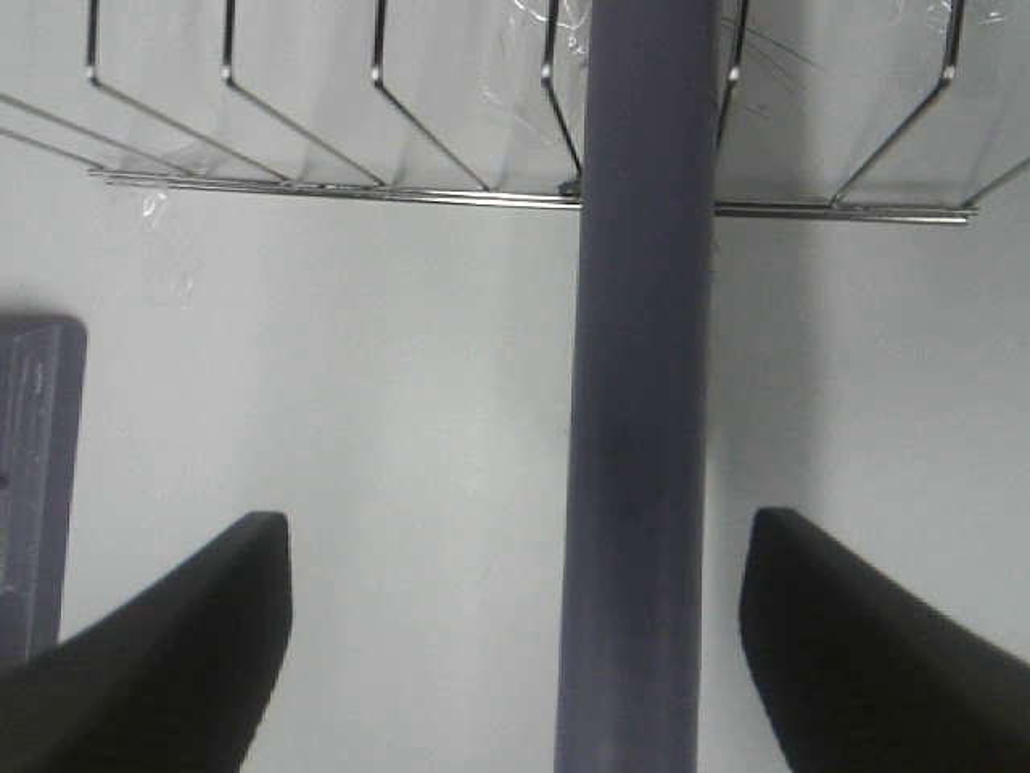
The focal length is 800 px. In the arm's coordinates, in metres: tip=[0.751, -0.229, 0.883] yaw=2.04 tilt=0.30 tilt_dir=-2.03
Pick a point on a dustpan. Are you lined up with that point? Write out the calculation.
Dustpan: pixel (32, 467)
Where the gripper would land: (588, 396)
Error right in the image ≈ -0.222 m
Error up in the image ≈ -0.040 m
Image right, in the arm's axes = (cos(yaw), sin(yaw)) = (cos(2.04), sin(2.04)) = (-0.452, 0.892)
Image up, in the arm's axes = (-sin(yaw), cos(yaw)) = (-0.892, -0.452)
Move = error right × image right + error up × image up = -0.222 × (-0.452, 0.892) + (-0.040) × (-0.892, -0.452) = (0.136, -0.180) m
Goal = tip + move = (0.751, -0.229) + (0.136, -0.180) = (0.887, -0.409) m
Length of the move = √(0.136² + (-0.180)²) = 0.226 m
Lined up (within 0.02 m)? 0.226 ≥ 0.02, so no
